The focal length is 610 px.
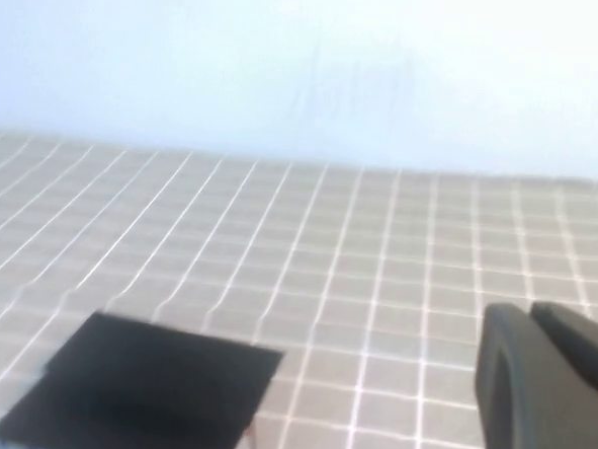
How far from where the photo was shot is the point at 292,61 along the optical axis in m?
0.79

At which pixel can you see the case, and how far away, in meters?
(141, 387), 0.445 meters

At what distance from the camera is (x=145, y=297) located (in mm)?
607

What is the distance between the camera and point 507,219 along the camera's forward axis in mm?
727

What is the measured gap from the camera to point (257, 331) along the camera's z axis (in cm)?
56.0

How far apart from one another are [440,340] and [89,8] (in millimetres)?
612

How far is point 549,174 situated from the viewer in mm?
798

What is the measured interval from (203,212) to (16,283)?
22.3cm

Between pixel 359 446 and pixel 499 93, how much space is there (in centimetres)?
48.6

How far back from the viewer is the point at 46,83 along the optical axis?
0.89 meters

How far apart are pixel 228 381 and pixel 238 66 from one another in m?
0.48

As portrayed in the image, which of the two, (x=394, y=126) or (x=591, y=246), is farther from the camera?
(x=394, y=126)

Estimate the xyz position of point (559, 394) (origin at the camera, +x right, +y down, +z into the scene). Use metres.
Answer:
(0.035, 0.023, 0.082)

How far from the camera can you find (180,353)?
475mm

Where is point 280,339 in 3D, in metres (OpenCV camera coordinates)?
(-0.016, 0.103, 0.552)

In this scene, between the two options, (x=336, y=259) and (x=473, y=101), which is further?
(x=473, y=101)

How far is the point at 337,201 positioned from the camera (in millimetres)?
772
